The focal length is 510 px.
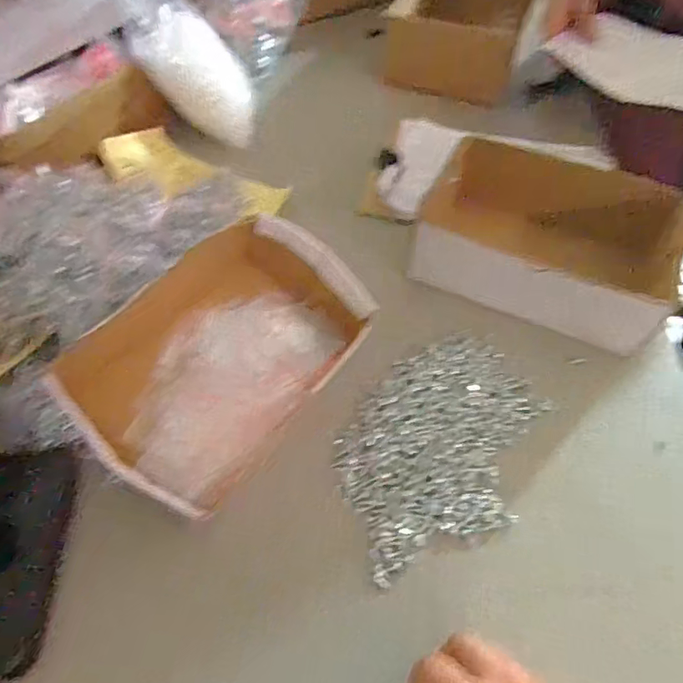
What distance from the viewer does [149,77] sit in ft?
2.199

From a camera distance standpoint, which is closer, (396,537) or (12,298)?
(396,537)

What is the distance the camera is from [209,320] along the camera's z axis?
0.492 meters

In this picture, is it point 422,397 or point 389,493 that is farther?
point 422,397

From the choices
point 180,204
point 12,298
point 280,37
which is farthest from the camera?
point 280,37

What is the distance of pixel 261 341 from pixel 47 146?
1.188 ft

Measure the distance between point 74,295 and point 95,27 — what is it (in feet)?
1.227

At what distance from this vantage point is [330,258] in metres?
0.480

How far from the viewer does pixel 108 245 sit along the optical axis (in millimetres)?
474

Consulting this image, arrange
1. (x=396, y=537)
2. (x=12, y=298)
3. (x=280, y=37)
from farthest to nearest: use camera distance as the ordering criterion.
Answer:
(x=280, y=37), (x=12, y=298), (x=396, y=537)

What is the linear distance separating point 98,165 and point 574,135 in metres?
0.756

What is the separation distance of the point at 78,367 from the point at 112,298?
0.289ft

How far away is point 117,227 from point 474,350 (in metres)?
0.370

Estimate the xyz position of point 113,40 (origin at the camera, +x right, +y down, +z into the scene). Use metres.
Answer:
(-0.283, -0.373, 0.629)

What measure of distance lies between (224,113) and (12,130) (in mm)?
283

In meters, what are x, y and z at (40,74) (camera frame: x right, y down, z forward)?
(-0.349, -0.310, 0.589)

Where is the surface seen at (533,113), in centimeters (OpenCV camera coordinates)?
(33.8, -40.3, 89.5)

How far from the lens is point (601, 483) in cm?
81.8

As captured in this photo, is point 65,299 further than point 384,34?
No

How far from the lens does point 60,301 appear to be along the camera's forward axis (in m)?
0.453

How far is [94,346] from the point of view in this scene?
419 millimetres

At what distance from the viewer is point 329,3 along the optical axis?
916mm

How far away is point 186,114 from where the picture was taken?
0.717m
